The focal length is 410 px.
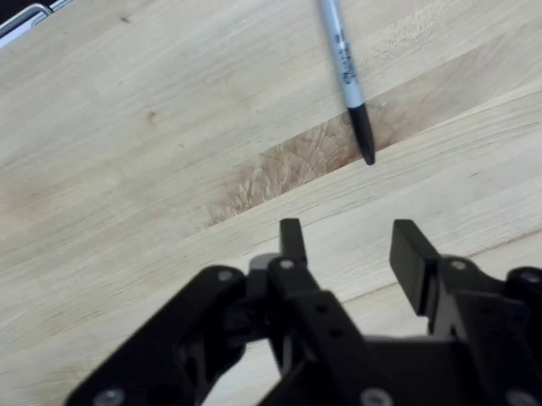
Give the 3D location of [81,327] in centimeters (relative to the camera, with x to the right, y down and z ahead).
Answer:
(-19.7, 13.0, 43.3)

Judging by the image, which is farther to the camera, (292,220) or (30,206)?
(30,206)

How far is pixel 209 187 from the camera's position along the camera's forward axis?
34.5 centimetres

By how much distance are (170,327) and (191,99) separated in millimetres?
236

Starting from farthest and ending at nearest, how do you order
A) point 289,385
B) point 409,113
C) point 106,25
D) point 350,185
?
point 350,185 → point 409,113 → point 106,25 → point 289,385

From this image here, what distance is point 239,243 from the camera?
0.377 metres

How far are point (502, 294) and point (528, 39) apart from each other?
243mm

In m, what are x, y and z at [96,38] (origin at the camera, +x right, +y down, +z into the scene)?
(-0.118, -0.111, 0.281)

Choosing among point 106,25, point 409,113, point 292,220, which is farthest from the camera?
point 409,113

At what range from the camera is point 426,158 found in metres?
0.333

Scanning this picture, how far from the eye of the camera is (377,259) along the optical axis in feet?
1.278

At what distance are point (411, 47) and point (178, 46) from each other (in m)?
0.161

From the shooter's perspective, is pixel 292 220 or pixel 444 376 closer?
pixel 444 376

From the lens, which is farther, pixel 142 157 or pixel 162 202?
pixel 162 202

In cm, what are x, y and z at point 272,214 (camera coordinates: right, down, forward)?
(0.1, 1.0, 36.0)

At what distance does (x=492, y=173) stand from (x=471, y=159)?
0.025 metres

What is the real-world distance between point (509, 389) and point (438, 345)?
2.3cm

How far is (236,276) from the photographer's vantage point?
11.8cm

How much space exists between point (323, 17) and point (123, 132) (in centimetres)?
16.9

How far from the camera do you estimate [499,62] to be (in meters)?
0.294

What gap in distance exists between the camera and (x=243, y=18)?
0.276 meters

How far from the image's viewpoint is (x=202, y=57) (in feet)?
0.948

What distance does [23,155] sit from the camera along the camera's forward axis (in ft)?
1.071
